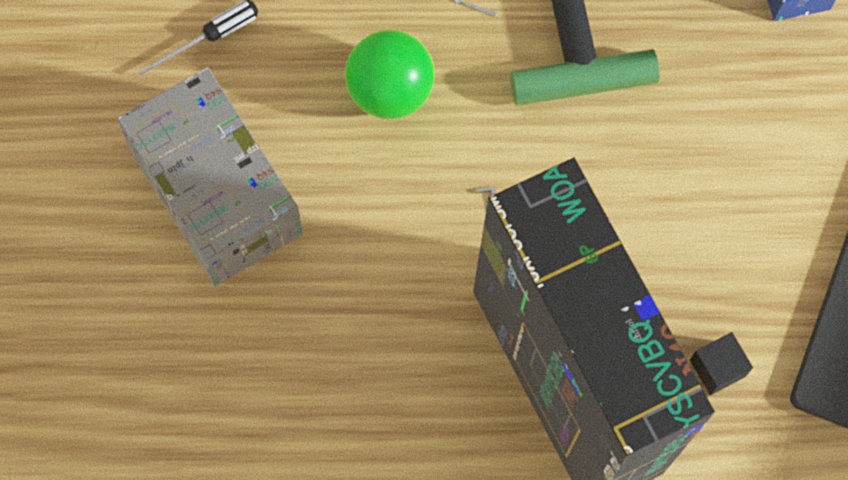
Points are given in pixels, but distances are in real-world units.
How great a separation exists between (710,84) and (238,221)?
1.254 feet

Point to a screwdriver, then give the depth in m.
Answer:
[217,28], 1.358 m

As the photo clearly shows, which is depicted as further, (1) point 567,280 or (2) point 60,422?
(2) point 60,422

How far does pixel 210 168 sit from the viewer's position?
127.0 cm

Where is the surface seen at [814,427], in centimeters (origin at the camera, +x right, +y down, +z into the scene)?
(28.2, 13.6, 128.9)

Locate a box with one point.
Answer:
(211, 176)

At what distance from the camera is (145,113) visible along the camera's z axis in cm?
128.1

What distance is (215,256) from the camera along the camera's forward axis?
4.107 ft

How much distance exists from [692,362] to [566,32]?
10.54 inches

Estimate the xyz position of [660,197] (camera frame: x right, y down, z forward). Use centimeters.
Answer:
(17.8, -3.2, 133.9)

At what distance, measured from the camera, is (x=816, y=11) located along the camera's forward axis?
1382 mm

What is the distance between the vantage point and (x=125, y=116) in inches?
50.41

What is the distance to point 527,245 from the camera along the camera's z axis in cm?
109.6

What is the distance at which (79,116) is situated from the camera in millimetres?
1351

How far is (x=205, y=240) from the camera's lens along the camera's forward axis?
1.25m

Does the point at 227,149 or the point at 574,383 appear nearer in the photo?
the point at 574,383

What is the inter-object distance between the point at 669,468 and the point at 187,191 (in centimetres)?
39.7

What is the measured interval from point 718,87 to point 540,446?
1.026 ft

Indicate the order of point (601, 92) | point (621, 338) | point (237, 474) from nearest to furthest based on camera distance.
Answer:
1. point (621, 338)
2. point (237, 474)
3. point (601, 92)
